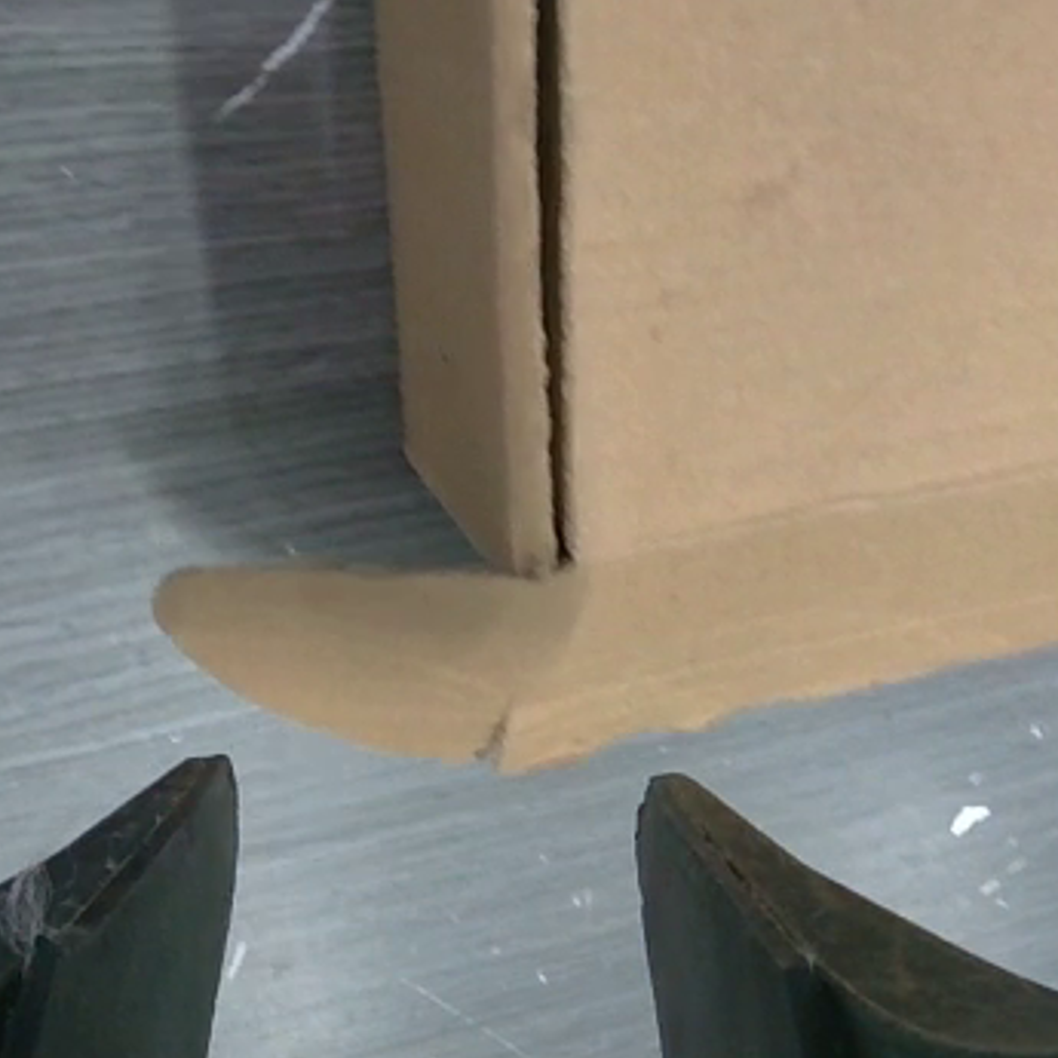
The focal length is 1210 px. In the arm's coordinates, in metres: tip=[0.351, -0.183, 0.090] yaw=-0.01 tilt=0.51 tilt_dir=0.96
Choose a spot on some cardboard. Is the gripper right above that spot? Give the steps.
Cardboard: pixel (909, 289)
Where the gripper would land: (368, 675)
Error right in the image ≈ 0.067 m
Error up in the image ≈ 0.055 m
Image right, in the arm's axes = (cos(yaw), sin(yaw)) = (cos(-0.01), sin(-0.01)) = (1.000, -0.010)
Image up, in the arm's axes = (-sin(yaw), cos(yaw)) = (0.010, 1.000)
Move = error right * image right + error up * image up = 0.067 * (1.000, -0.010) + 0.055 * (0.010, 1.000) = (0.068, 0.054) m
Target = tip + move = (0.351, -0.183) + (0.068, 0.054) = (0.419, -0.129) m
Length of the move = sqrt(0.068^2 + 0.054^2) = 0.087 m
Lined up (within 0.02 m)? 0.087 >= 0.02, so no
